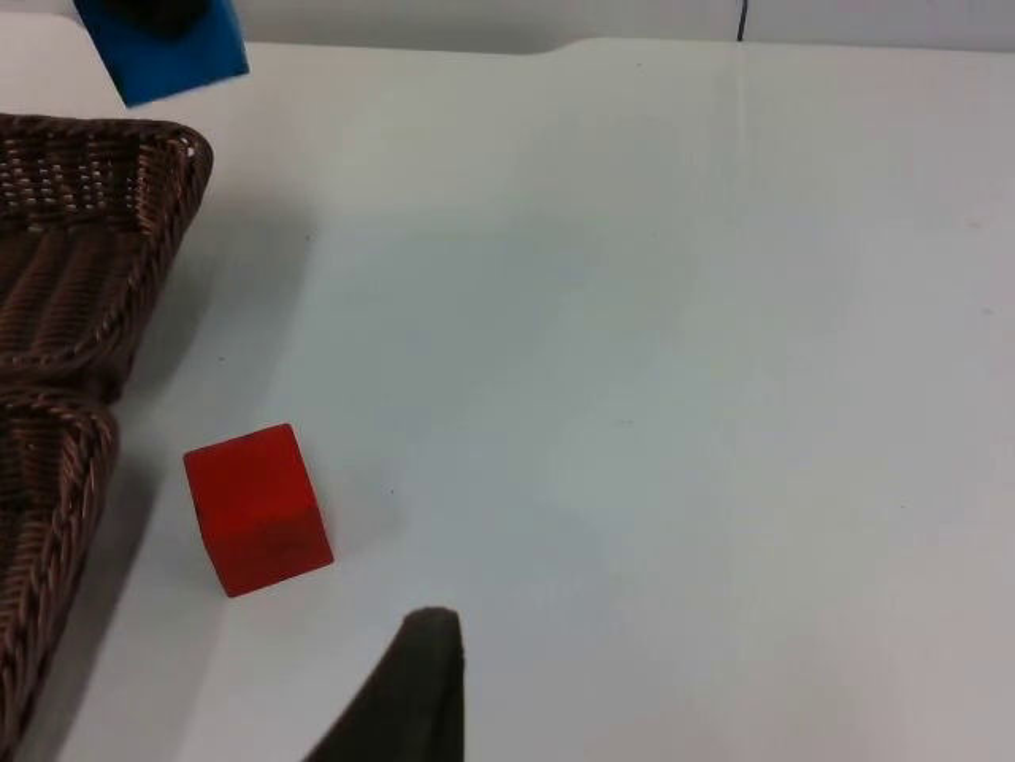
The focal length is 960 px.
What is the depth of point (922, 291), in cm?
54.5
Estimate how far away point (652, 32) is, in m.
0.728
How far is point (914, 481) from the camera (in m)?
0.460
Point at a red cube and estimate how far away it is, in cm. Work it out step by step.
Pixel: (257, 508)
Edges: (233, 439), (280, 582)
Size in the image = √((280 − 233)² + (582 − 439)²) = 151 px
Real size ≈ 6.7 cm
Depth = focal length × real size / size in the image = 960 × 6.7 / 151 = 42.6 cm
